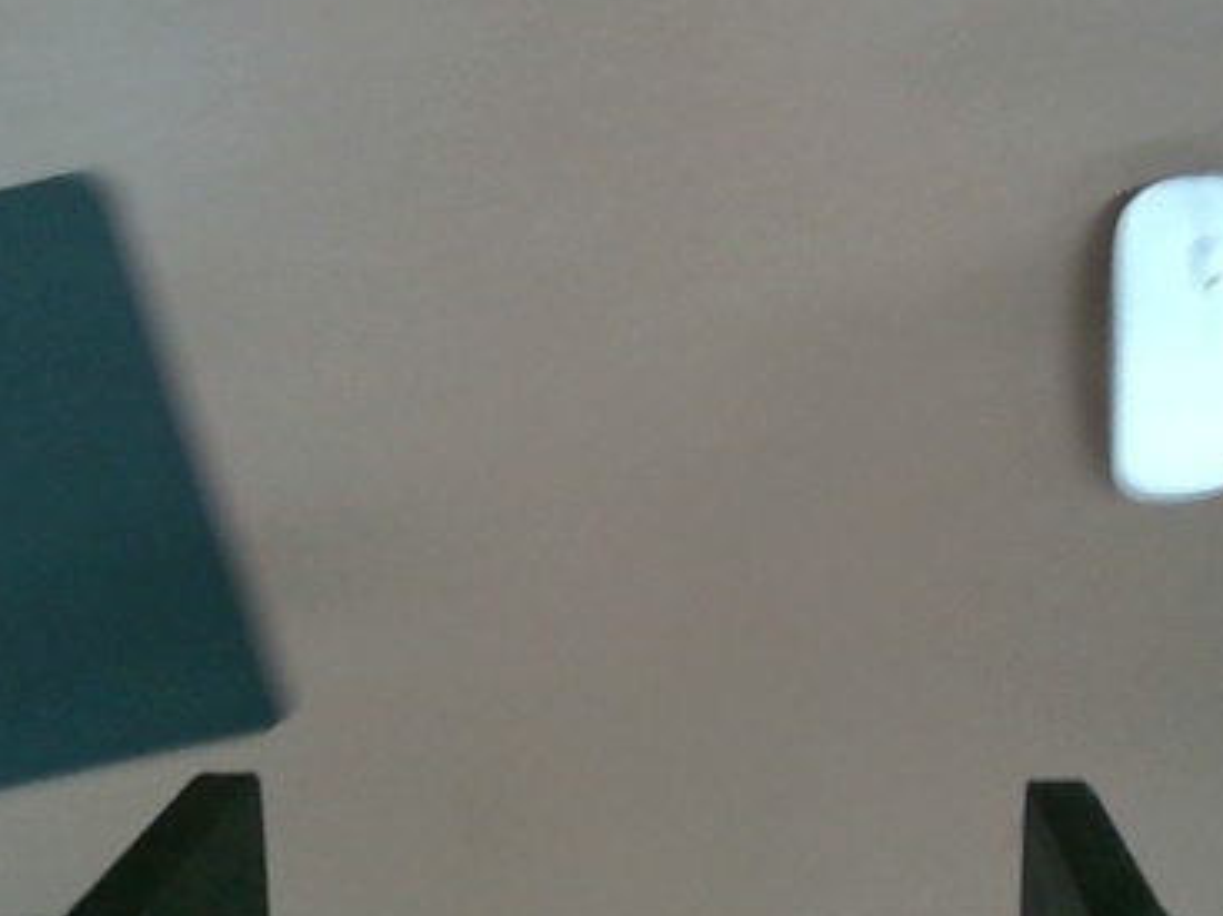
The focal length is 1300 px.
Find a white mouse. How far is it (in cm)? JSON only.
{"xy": [1198, 238], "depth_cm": 42.5}
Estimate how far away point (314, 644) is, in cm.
46.2
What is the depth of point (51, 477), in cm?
43.9
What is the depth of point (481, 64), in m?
0.419
